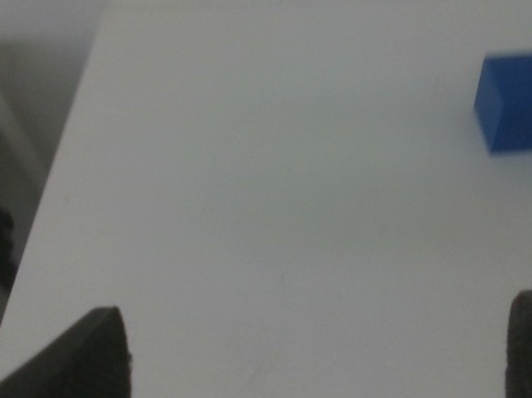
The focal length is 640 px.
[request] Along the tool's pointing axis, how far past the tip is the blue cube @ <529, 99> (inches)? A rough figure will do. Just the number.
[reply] 12
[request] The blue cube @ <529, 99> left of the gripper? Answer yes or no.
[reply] no
